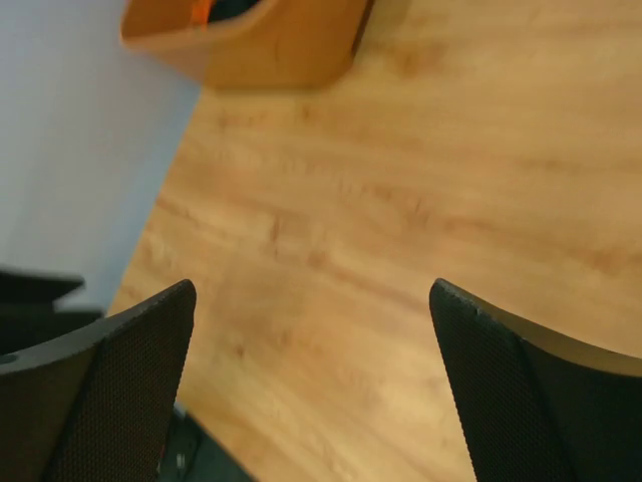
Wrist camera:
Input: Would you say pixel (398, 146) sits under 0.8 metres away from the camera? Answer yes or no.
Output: yes
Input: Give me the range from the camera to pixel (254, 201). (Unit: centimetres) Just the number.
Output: 58.3
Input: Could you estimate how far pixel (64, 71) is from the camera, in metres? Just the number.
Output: 0.620
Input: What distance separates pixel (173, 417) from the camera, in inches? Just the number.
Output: 21.6
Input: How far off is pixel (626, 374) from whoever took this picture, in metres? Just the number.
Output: 0.064
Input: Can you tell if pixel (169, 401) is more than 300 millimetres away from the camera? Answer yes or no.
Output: no
